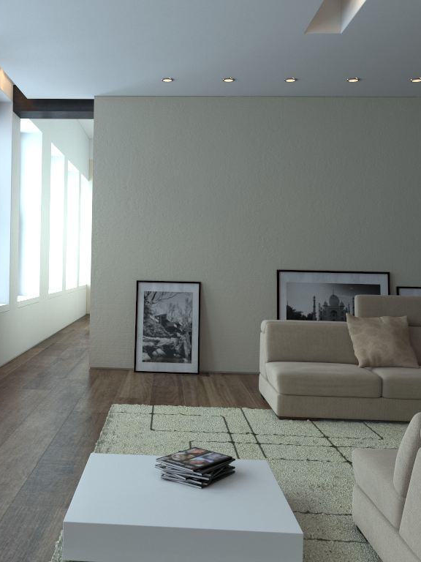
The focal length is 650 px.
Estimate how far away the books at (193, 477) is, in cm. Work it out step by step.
Edges: (161, 475), (234, 472)
True span ≈ 34.3 cm
Apparent span = √((234 - 161)² + (475 - 472)²) = 73 px
Distance from the camera = focal length × true span / apparent span = 650 × 34.3 / 73 = 305.4 cm
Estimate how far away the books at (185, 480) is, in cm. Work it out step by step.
Edges: (160, 475), (208, 484)
True span ≈ 22.9 cm
Apparent span = √((208 - 160)² + (484 - 475)²) = 49 px
Distance from the camera = focal length × true span / apparent span = 650 × 22.9 / 49 = 303.8 cm
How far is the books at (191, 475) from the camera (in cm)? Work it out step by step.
Edges: (156, 468), (235, 469)
True span ≈ 36.9 cm
Apparent span = √((235 - 156)² + (469 - 468)²) = 79 px
Distance from the camera = focal length × true span / apparent span = 650 × 36.9 / 79 = 303.6 cm
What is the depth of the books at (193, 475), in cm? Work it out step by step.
Edges: (161, 471), (234, 469)
True span ≈ 34.1 cm
Apparent span = √((234 - 161)² + (471 - 469)²) = 73 px
Distance from the camera = focal length × true span / apparent span = 650 × 34.1 / 73 = 303.6 cm
